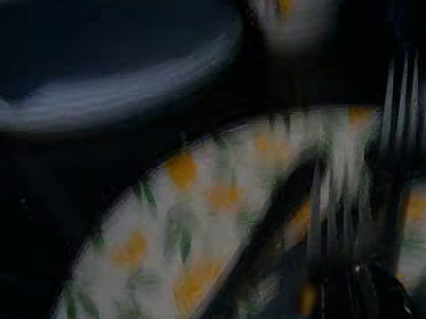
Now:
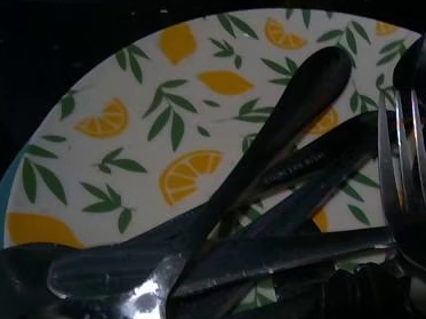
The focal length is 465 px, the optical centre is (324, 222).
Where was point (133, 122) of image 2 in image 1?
[150, 244]
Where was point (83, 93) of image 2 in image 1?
[111, 228]
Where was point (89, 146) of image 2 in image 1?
[117, 270]
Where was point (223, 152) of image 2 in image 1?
[223, 257]
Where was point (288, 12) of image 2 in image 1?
[272, 121]
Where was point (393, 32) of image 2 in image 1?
[364, 118]
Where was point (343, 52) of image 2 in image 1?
[319, 146]
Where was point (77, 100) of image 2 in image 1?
[105, 235]
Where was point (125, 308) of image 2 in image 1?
out of view
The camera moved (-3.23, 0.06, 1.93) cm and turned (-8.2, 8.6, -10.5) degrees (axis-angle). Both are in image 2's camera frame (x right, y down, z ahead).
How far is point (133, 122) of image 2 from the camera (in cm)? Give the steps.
Match in image 1: (150, 244)
Lens distortion: small
Corrected for the turn = (150, 244) rotated by (8.2, -8.6, 10.5) degrees = (68, 135)
Shift in x = 68 - 133 = -65 px
Pixels from centre = 68 - 324 = -256 px
Depth = (focal length * move right - pixels from centre * move ahead) / shift = (465 * (-3.23) - (-256) * 1.93) / (-65) = (-1501.95 - (-494.08)) / (-65) = -1007.87 / (-65) = 15.5 cm
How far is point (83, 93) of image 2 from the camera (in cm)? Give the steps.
Match in image 1: (111, 228)
Lens distortion: small
Corrected for the turn = (111, 228) rotated by (8.2, -8.6, 10.5) degrees = (25, 109)
Shift in x = 25 - 83 = -58 px
Pixels from centre = 25 - 324 = -299 px
Depth = (focal length * move right - pixels from centre * move ahead) / shift = (465 * (-3.23) - (-299) * 1.93) / (-58) = (-1501.95 - (-577.07)) / (-58) = -924.88 / (-58) = 15.9 cm
